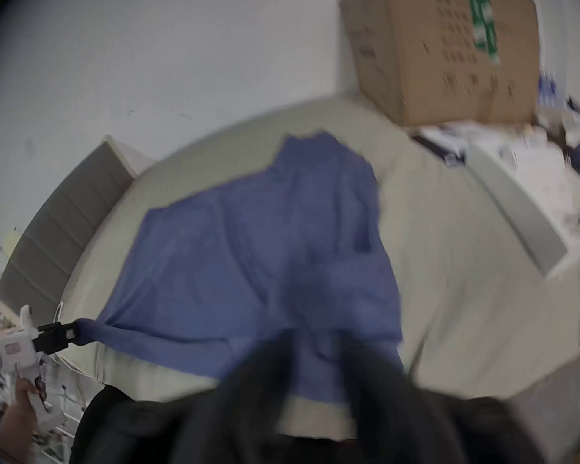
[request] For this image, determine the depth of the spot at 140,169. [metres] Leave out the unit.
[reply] 1.255
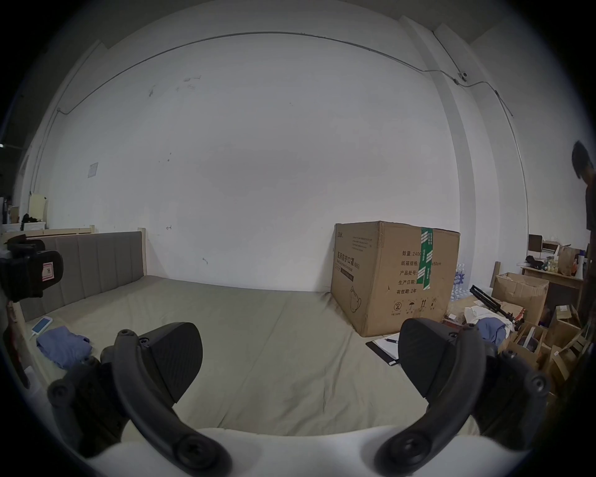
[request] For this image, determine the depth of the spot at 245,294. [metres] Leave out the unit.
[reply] 1.061
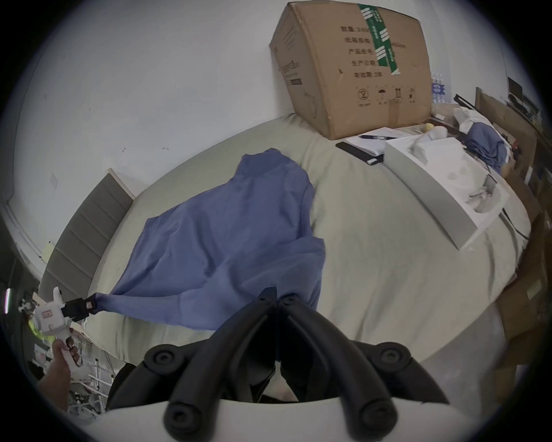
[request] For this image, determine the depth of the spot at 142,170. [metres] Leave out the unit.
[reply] 0.998
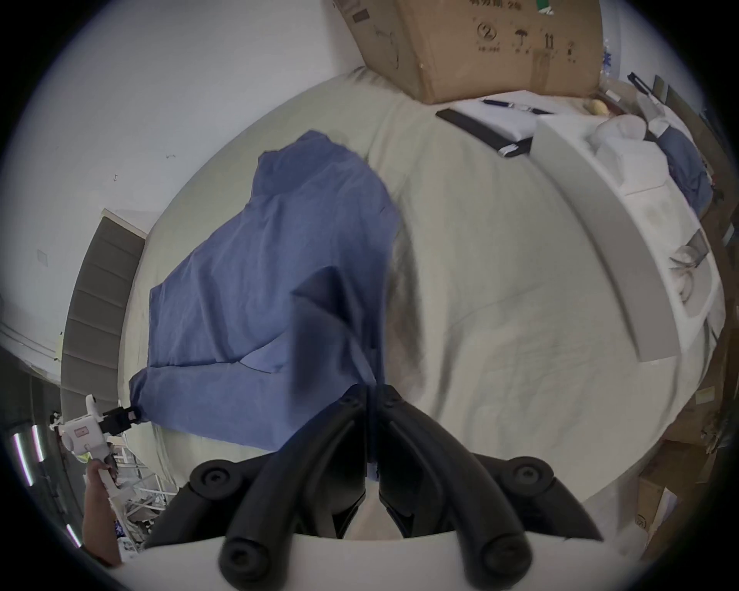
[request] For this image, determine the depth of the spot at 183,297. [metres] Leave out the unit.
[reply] 0.330
